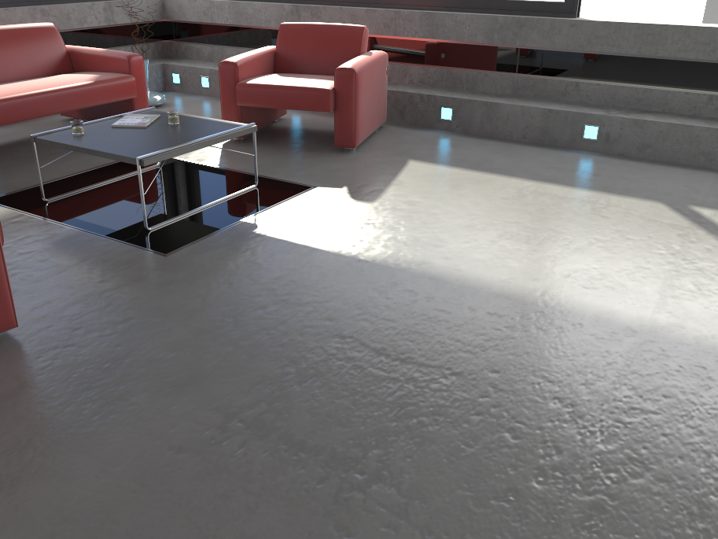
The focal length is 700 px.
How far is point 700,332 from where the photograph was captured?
3.01 metres

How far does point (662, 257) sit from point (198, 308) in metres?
2.42

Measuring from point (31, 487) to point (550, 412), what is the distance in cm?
171

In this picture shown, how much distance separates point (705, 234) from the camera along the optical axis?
4046 millimetres

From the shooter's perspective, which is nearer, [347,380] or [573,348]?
[347,380]

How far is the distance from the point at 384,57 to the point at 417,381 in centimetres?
407

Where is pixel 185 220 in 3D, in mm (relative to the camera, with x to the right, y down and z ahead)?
(-1039, -291, 4143)

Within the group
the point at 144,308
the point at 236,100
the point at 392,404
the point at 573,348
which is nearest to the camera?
the point at 392,404

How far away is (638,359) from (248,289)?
173 centimetres

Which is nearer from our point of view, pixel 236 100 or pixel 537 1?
pixel 236 100

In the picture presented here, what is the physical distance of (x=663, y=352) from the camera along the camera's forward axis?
286 cm

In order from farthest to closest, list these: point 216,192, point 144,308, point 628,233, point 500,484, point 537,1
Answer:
point 537,1, point 216,192, point 628,233, point 144,308, point 500,484

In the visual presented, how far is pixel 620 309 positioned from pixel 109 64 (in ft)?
15.4

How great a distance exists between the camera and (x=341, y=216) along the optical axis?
4233 mm

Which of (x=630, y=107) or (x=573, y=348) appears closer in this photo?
(x=573, y=348)

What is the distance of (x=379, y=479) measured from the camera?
215 cm

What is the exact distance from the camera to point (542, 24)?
5914 millimetres

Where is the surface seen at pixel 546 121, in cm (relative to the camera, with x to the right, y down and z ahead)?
(155, -122, 580)

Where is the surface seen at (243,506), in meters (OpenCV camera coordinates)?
(-0.34, 0.69, 2.03)

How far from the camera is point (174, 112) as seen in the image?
4.59 metres

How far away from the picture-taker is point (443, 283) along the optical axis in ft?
11.2

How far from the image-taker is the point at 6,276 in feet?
9.10

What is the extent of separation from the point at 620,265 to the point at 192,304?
2167 mm
